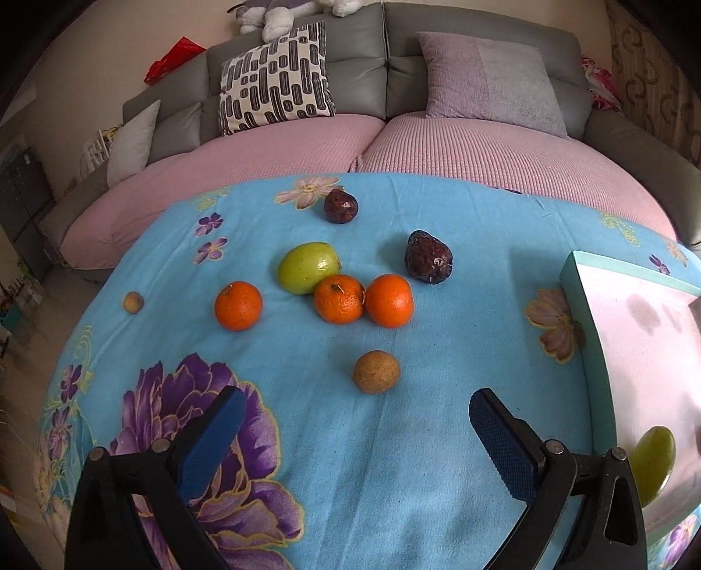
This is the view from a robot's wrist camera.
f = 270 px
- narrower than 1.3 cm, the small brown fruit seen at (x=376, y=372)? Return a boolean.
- False
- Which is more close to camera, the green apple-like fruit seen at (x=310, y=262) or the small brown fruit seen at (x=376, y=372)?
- The small brown fruit.
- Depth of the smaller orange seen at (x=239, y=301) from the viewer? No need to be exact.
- Around 18 cm.
